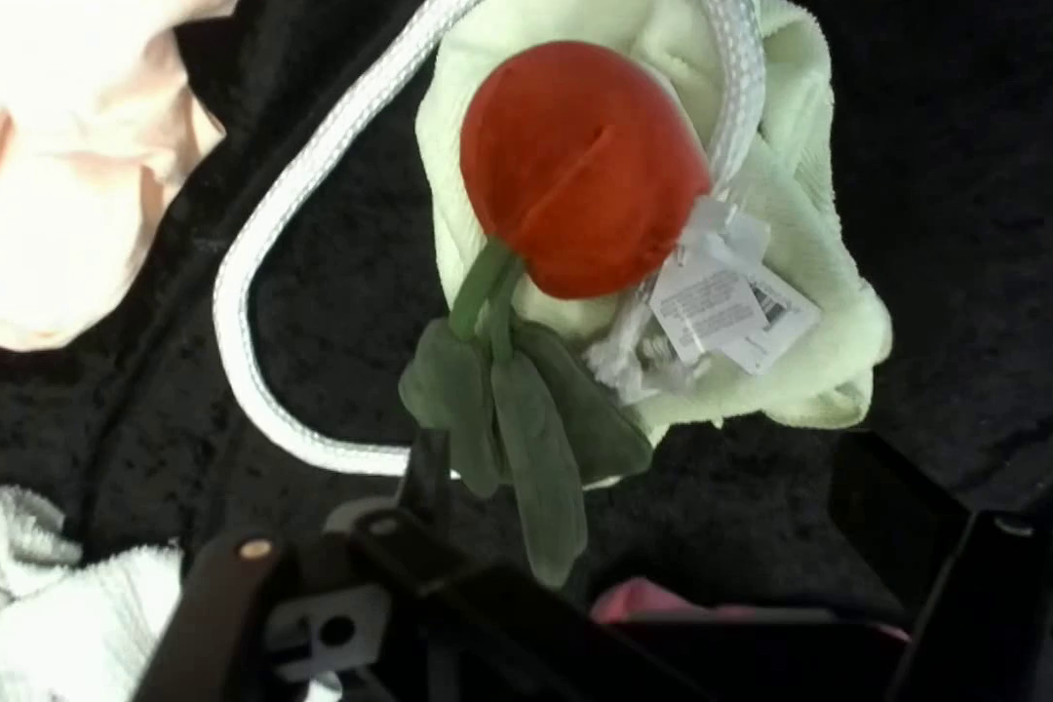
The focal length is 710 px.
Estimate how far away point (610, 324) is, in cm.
25.7
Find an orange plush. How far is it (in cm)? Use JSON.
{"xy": [586, 169], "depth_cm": 21.0}
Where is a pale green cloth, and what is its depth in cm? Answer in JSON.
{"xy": [811, 393], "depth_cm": 24.6}
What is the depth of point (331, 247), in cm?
30.2
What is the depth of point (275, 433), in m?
0.316
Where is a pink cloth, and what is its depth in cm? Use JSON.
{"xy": [49, 128], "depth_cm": 26.0}
